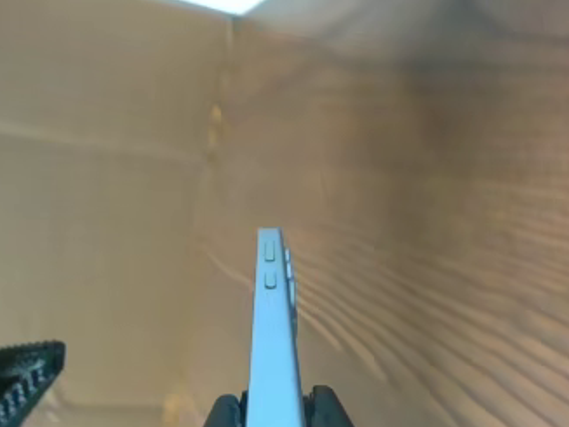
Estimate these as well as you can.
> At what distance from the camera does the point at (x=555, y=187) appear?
28.0 cm
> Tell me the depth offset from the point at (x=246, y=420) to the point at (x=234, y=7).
71.4 cm
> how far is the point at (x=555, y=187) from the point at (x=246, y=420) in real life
25.0 cm
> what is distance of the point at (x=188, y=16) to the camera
80.2 cm
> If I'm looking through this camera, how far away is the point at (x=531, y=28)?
30.9 cm
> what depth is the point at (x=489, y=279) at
31.0 cm
